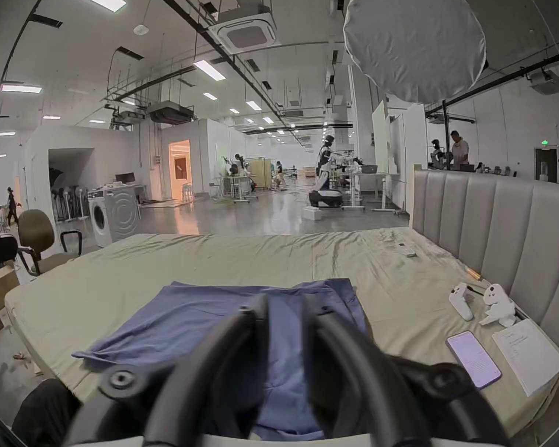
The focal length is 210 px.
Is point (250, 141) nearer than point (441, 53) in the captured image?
No

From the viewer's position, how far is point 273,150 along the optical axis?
7627mm

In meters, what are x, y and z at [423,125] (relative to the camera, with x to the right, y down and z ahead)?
(1.876, -1.255, 2.090)

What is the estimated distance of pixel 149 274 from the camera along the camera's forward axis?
2.519 ft

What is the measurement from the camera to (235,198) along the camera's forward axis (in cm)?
629.0

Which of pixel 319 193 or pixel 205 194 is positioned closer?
pixel 319 193

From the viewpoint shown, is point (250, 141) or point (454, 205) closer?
point (454, 205)

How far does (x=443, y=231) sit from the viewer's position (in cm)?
75.2

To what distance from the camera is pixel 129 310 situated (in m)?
0.517

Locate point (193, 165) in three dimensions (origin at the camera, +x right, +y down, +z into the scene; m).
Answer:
(-3.202, -2.094, 7.148)

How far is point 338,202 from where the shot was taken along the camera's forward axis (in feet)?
13.874

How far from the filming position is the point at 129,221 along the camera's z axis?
8.225ft

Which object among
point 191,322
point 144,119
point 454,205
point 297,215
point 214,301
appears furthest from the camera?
point 144,119

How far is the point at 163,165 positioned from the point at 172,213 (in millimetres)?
3315

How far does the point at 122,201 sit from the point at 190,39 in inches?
205.16

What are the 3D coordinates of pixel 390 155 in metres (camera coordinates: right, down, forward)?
(2.160, -1.305, 3.545)

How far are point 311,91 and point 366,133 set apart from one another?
3642mm

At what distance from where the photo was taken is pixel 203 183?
722.7 cm

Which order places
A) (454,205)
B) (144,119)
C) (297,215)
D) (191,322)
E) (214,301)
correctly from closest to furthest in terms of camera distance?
(191,322) < (214,301) < (454,205) < (297,215) < (144,119)

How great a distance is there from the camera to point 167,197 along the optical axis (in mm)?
7293

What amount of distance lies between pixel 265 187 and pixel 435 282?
7.291 metres

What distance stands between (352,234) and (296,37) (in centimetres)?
679.8

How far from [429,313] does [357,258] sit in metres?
0.416
